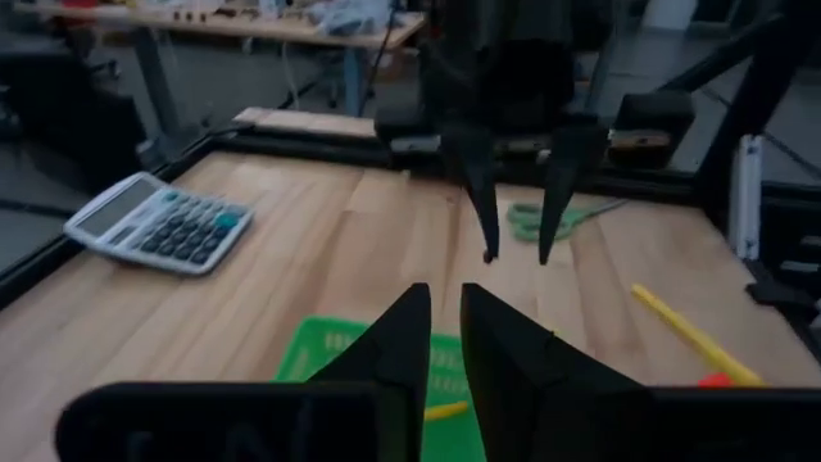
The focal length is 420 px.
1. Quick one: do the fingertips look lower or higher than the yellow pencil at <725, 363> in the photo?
Higher
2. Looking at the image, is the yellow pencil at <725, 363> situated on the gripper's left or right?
Right
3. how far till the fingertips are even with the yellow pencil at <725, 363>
7.5 in
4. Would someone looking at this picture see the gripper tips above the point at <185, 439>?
Yes
